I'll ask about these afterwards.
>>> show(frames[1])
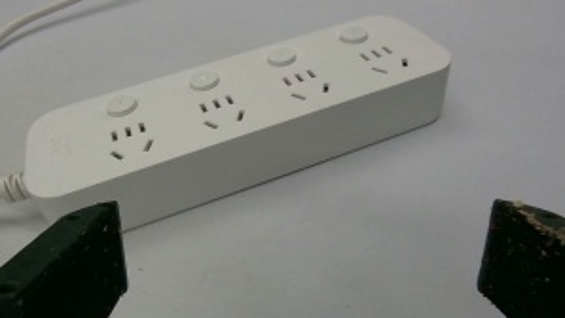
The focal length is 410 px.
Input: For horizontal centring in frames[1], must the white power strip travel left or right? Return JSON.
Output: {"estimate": "right"}
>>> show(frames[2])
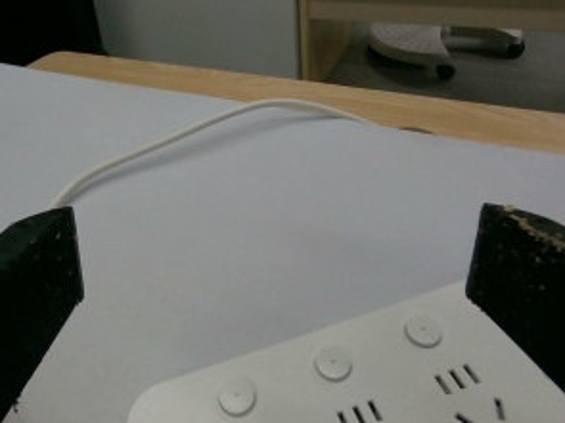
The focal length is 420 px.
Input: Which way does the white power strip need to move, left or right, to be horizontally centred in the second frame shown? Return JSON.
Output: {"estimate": "left"}
